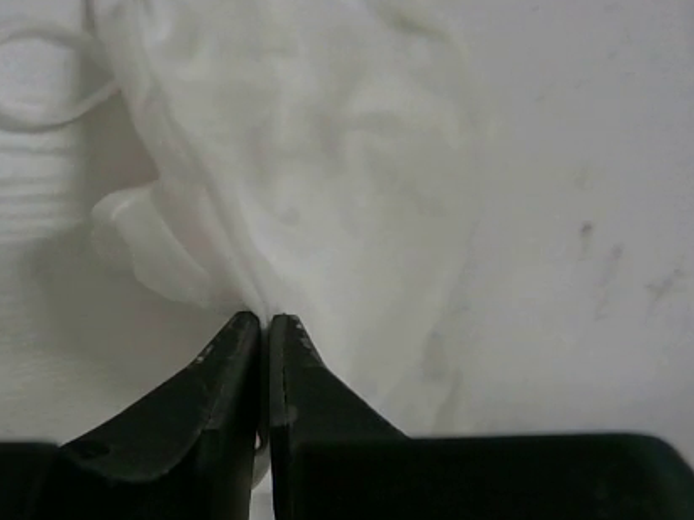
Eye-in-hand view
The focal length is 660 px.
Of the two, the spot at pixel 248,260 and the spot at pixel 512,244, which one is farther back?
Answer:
the spot at pixel 512,244
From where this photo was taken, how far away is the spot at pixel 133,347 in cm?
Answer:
20.7 cm
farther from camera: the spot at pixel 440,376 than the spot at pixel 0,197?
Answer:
yep
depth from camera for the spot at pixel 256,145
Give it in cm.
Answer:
22.9 cm
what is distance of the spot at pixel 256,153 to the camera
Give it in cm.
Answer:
22.8 cm
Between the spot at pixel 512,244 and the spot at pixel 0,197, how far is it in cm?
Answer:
23.4 cm
